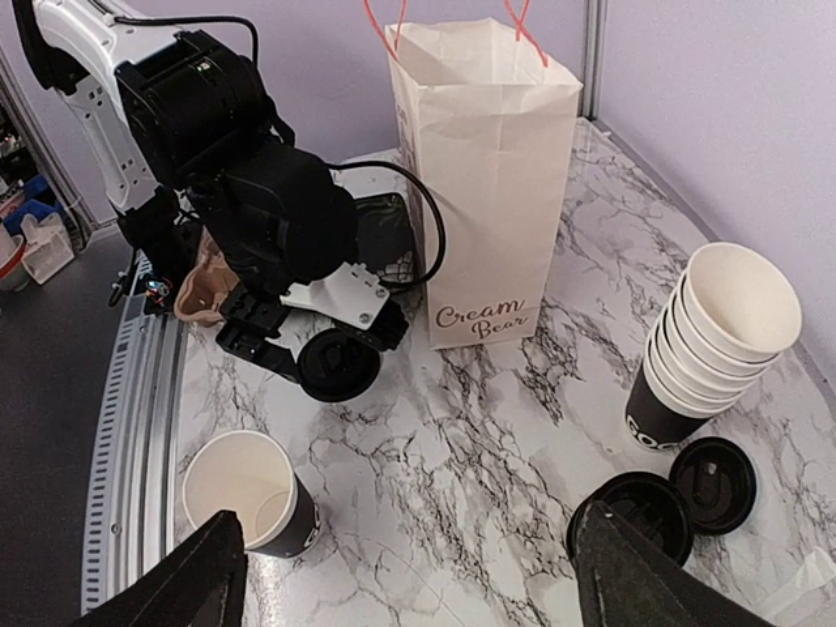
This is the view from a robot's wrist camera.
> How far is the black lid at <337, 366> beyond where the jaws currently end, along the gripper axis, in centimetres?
31.9
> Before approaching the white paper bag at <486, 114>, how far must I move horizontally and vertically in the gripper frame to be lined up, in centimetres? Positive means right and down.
+5.2, -8.3
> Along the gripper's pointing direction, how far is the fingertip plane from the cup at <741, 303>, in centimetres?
16.5
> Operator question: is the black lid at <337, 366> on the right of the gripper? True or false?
False.
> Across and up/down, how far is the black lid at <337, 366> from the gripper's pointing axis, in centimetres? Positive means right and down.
-7.0, +16.0
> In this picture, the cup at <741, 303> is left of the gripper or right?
right
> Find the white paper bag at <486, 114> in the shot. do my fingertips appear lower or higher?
Lower.
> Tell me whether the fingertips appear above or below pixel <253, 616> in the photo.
Above.
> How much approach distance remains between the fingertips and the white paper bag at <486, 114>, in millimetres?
238
